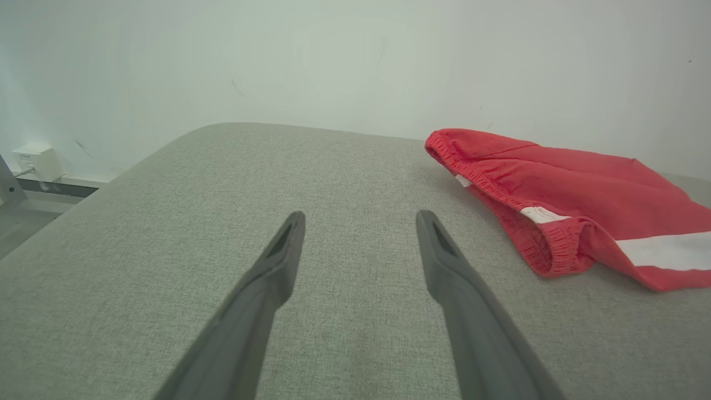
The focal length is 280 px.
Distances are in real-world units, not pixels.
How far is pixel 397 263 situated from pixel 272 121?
555 mm

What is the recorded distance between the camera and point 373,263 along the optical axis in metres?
0.232

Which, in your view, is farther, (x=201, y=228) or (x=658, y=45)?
(x=658, y=45)

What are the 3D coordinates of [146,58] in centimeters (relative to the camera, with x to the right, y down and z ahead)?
(-46.5, -31.7, 61.1)

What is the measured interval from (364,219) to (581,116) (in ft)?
2.165

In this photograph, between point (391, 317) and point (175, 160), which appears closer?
point (391, 317)

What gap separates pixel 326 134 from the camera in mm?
468

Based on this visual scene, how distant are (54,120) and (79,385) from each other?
884 mm

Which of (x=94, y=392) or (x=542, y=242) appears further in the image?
(x=542, y=242)

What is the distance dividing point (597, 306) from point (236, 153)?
1.399 ft

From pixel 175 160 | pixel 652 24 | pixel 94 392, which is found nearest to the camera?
pixel 94 392

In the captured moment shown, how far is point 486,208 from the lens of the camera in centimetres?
30.1

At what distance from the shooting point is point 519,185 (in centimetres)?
27.1

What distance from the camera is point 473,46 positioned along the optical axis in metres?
0.572

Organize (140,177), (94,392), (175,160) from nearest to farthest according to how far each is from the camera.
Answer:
(94,392) → (140,177) → (175,160)

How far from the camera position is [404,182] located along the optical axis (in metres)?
0.336

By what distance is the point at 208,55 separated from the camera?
1.984ft

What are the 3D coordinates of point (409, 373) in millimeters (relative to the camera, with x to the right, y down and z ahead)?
(35, 112, 171)

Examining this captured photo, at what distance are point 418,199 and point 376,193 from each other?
47mm

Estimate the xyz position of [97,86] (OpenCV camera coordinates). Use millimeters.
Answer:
(-617, -272, 646)

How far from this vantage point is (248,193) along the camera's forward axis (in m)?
0.299

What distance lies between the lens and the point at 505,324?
2.34 inches

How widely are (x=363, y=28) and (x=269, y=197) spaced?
17.89 inches
